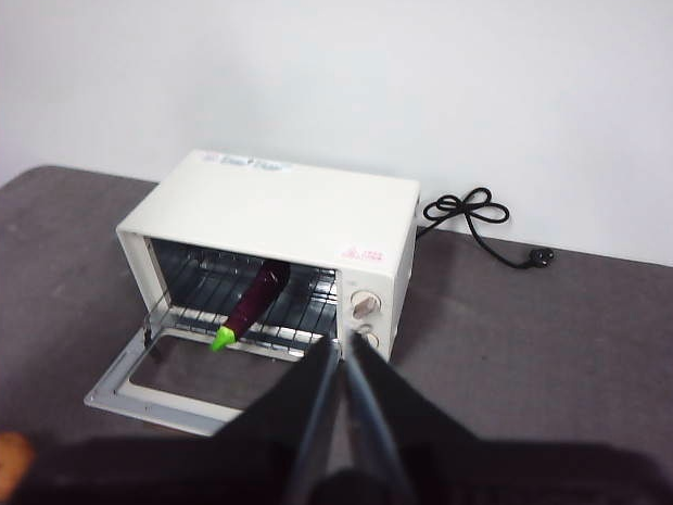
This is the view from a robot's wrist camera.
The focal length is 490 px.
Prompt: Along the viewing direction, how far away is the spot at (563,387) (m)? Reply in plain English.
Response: Relative to the camera, the spot at (563,387) sits at a depth of 0.676 metres.

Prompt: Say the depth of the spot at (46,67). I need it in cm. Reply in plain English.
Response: The estimated depth of the spot at (46,67) from the camera is 94.6 centimetres.

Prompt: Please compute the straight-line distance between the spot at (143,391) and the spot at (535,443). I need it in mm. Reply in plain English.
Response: Taking depth into account, the spot at (143,391) and the spot at (535,443) are 646 millimetres apart.

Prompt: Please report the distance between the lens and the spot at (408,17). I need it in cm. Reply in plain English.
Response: The spot at (408,17) has a depth from the camera of 72.0 centimetres.

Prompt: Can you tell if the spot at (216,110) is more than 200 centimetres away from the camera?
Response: No

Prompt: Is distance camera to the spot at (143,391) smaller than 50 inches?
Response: Yes

